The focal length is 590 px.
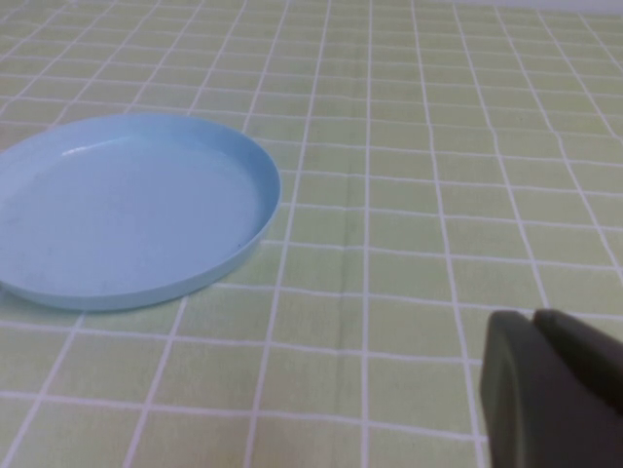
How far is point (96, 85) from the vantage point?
1.685 feet

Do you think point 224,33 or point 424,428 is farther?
point 224,33

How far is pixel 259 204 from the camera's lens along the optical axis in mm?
383

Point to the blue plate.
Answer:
(128, 209)

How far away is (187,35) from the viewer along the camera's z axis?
0.609 m

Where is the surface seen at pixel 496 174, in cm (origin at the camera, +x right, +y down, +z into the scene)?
(13.5, -5.3, 42.8)

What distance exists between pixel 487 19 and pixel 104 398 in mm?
599

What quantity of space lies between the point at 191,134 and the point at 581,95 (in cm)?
34.9

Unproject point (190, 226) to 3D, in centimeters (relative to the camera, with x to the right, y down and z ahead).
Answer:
(-7.4, -1.2, 36.5)

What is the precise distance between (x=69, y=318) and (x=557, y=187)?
1.071 feet

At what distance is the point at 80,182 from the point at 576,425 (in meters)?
0.380

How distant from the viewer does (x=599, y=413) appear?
73mm

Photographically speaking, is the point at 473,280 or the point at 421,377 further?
the point at 473,280

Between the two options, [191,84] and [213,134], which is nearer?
[213,134]

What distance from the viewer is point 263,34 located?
619 millimetres

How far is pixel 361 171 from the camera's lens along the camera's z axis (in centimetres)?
42.5

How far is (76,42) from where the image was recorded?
582mm

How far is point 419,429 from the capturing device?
0.864 feet
